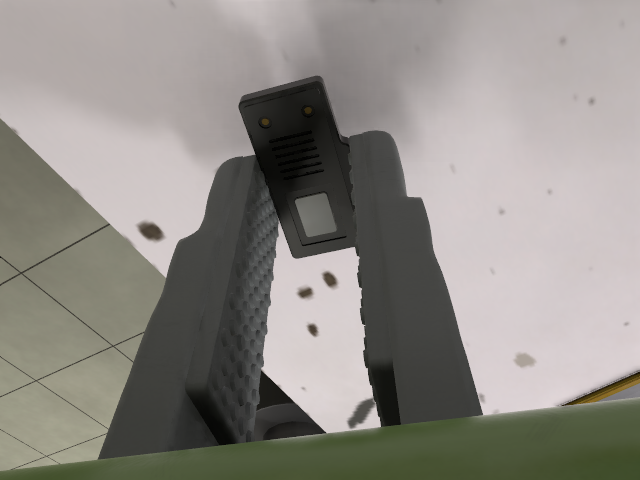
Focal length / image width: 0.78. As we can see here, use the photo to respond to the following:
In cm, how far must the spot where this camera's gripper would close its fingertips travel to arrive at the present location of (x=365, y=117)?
2.6

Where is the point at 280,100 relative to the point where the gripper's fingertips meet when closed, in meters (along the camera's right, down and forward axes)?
(-0.007, -0.008, -0.028)

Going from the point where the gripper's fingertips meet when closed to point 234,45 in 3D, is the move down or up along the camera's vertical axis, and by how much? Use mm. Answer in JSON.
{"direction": "up", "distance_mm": 31}

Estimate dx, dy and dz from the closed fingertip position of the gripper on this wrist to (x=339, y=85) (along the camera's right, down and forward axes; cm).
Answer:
(0.8, -2.2, 0.8)

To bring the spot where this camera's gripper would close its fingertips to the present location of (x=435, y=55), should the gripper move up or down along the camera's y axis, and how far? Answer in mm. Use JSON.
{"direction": "up", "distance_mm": 29}

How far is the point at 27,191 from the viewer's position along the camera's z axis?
106.5 cm

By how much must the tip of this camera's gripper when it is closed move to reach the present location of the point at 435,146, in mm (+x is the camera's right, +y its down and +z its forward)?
(40, -6, 20)

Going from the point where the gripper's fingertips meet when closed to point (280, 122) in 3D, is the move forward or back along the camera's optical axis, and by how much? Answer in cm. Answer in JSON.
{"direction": "back", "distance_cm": 2.5}

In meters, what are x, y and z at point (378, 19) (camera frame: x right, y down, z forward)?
(0.016, -0.061, 0.141)

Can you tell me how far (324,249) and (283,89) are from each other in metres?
0.047

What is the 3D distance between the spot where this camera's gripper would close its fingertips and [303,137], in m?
0.022

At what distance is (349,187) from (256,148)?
2.6 centimetres

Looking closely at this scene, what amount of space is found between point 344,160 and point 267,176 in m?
0.020

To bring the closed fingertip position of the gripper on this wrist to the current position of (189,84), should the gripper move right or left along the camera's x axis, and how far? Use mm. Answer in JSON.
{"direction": "left", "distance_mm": 37}

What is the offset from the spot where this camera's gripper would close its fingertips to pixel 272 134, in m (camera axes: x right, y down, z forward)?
(-0.009, -0.001, -0.023)

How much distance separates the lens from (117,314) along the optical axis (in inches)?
50.84

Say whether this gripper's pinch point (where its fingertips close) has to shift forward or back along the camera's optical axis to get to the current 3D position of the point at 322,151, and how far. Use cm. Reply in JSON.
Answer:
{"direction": "back", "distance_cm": 2.0}

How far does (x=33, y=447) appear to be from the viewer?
1686 mm

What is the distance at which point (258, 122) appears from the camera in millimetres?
120

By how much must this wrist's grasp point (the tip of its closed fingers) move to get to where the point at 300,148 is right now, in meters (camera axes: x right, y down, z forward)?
(-0.003, 0.002, -0.021)
